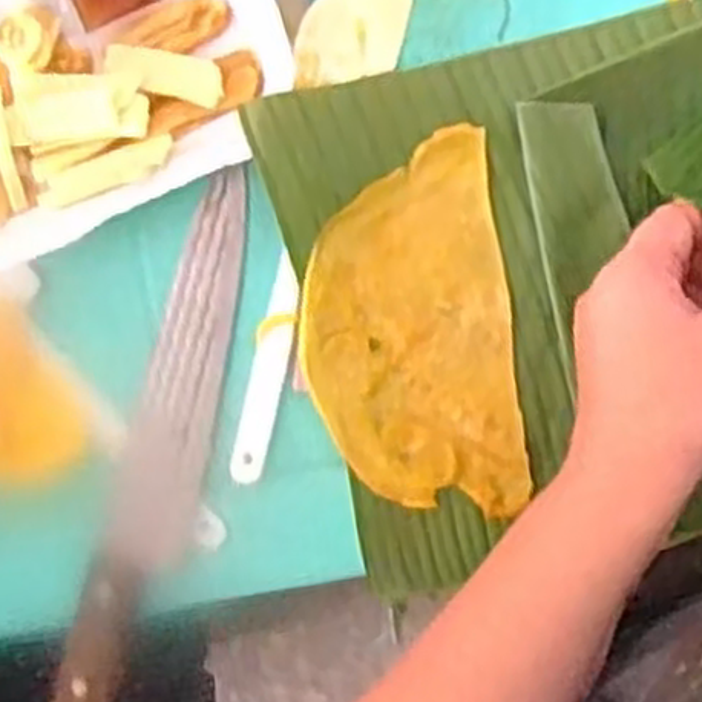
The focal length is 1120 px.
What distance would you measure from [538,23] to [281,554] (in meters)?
0.267

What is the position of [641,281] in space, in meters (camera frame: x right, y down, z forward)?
(0.103, -0.025, 0.393)

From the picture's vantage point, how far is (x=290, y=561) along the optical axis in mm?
524

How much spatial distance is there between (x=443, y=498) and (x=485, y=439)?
0.035m

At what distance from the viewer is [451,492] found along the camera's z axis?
1.683 ft

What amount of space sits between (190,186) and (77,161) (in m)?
0.051

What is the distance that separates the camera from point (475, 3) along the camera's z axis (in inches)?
19.56

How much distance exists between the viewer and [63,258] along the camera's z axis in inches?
21.08

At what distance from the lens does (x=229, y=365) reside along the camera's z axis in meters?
0.527

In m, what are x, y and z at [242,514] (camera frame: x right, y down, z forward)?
(-0.050, 0.076, 0.528)

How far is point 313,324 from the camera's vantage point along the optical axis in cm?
51.2

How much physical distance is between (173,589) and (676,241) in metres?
0.281

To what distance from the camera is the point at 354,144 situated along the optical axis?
500 millimetres

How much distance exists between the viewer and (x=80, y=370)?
0.550 m

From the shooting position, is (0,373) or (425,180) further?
(0,373)

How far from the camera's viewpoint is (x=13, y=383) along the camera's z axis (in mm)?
553

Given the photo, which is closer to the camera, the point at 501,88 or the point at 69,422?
the point at 501,88

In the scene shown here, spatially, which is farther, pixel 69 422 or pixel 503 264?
pixel 69 422

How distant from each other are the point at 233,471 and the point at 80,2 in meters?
0.224

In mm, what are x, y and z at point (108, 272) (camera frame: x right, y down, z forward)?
(-113, -37, 534)
